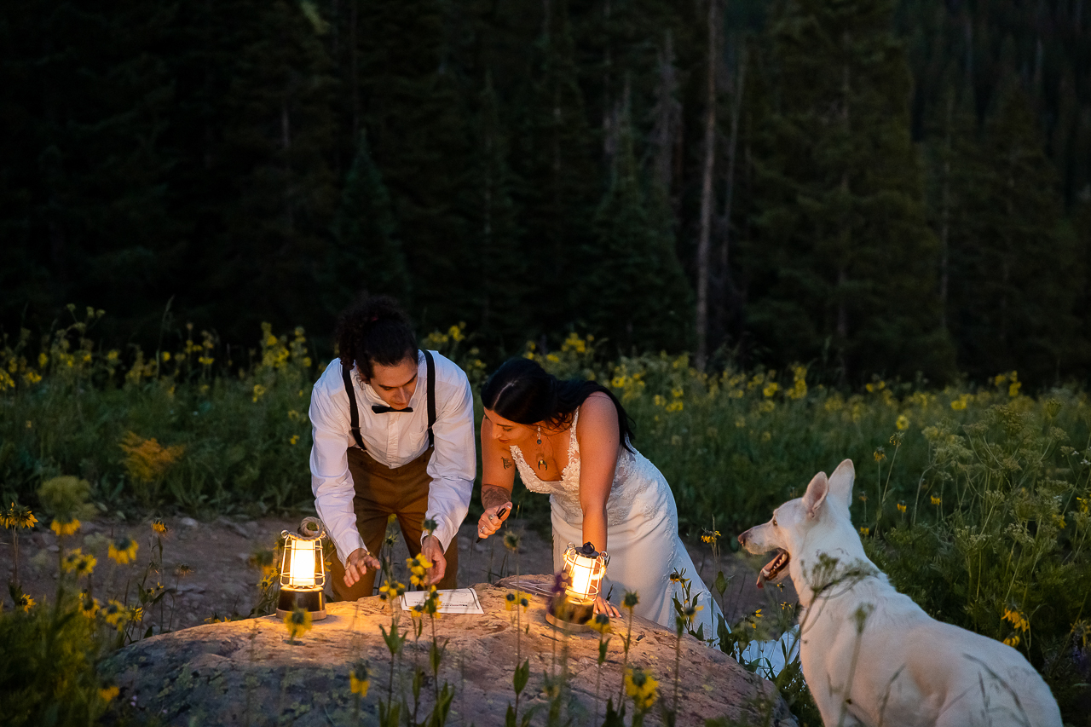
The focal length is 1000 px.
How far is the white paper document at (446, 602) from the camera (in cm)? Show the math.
Edges: (400, 600), (478, 601)
Actual size ~ 31.0 cm
Apparent size = sqrt((478 - 400)**2 + (601 - 600)**2) = 78 px
Depth = focal length * actual size / apparent size = 1000 * 31.0 / 78 = 397.4 cm
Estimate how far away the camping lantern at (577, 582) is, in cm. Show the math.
Edges: (590, 543), (564, 628)
Actual size ~ 32.1 cm
Apparent size = sqrt((590 - 564)**2 + (628 - 543)**2) = 89 px
Depth = focal length * actual size / apparent size = 1000 * 32.1 / 89 = 360.7 cm
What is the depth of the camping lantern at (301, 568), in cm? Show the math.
Edges: (312, 516), (312, 619)
Actual size ~ 37.0 cm
Apparent size = 619 - 516 = 103 px
Depth = focal length * actual size / apparent size = 1000 * 37.0 / 103 = 359.2 cm
